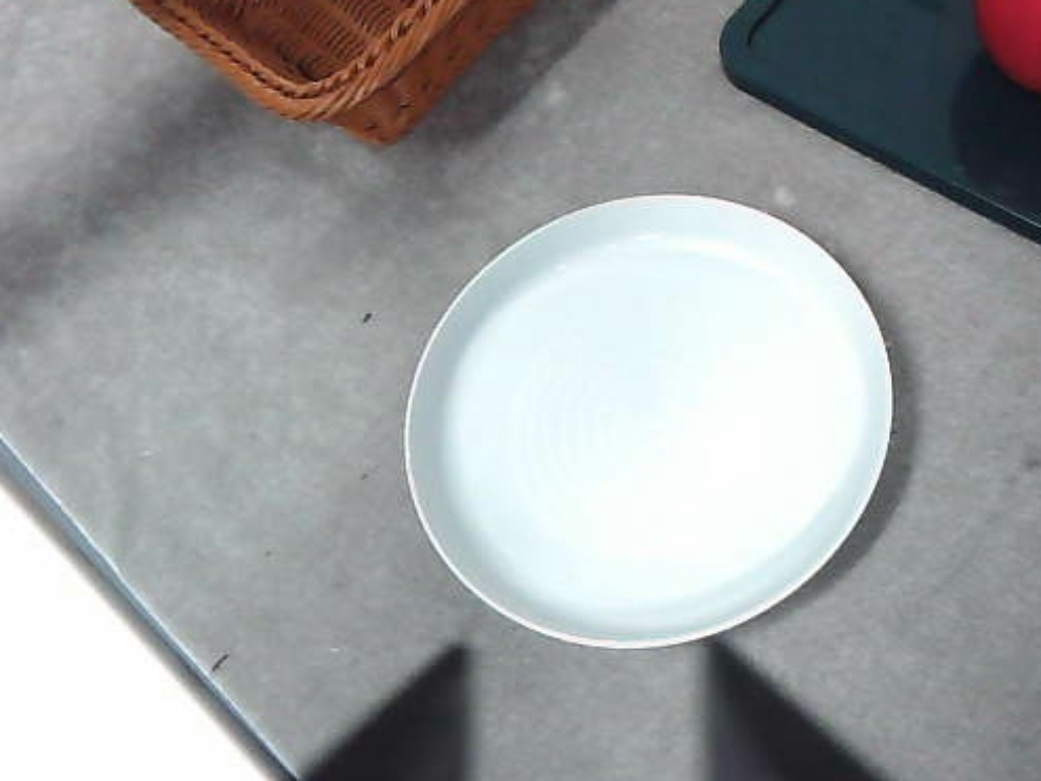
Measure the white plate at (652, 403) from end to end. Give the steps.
Physical size ≈ 18.4 cm
Opposite edges: (406, 422), (890, 422)
Size in the image = 890 - 406 = 484 px
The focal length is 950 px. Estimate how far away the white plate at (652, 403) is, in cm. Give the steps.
Distance from the camera = focal length * physical size / size in the image = 950 * 18.4 / 484 = 36.1 cm
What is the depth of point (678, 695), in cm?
33.0
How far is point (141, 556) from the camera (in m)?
0.41
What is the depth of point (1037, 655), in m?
0.31
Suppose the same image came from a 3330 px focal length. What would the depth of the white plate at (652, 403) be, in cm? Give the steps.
Distance from the camera = focal length * physical size / size in the image = 3330 * 18.4 / 484 = 126.6 cm
